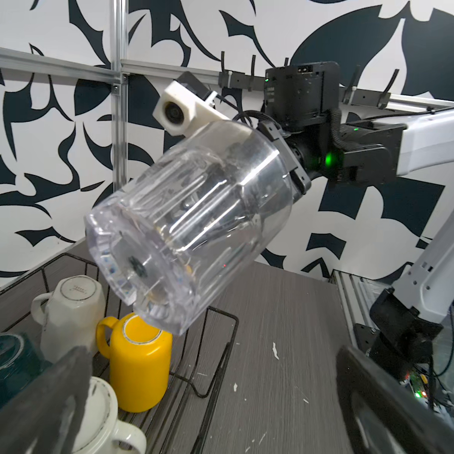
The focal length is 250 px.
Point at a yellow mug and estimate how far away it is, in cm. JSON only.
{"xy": [137, 352], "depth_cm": 30.7}
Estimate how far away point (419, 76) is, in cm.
56.2
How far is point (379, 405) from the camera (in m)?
0.070
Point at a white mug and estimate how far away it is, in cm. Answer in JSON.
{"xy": [71, 316], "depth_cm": 33.8}
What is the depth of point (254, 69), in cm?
62.4
